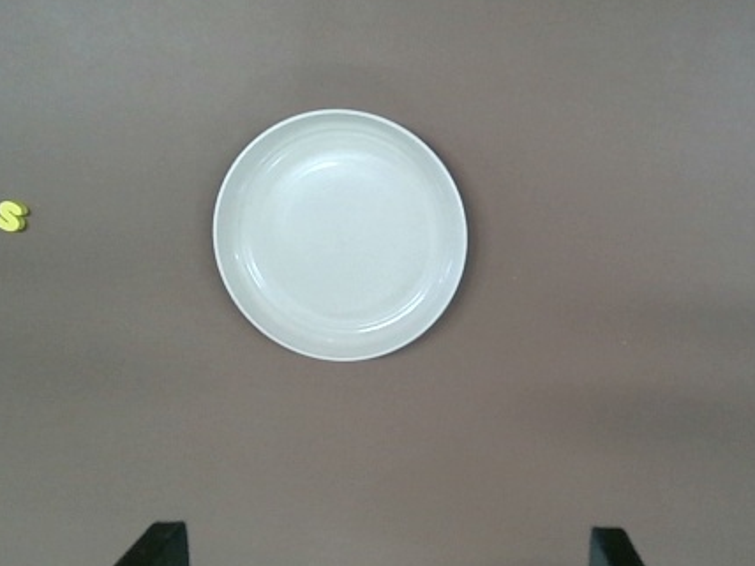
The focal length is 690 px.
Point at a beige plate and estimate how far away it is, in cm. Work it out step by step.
Location: (341, 237)
Opposite edges: (212, 235), (468, 235)
Span in the image = 468 - 212 = 256 px
Actual span ≈ 20.1 cm
Distance = focal length × actual span / span in the image = 690 × 20.1 / 256 = 54.2 cm
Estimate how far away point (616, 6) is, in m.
0.514
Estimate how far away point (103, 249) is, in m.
0.563
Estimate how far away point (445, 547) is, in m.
0.617
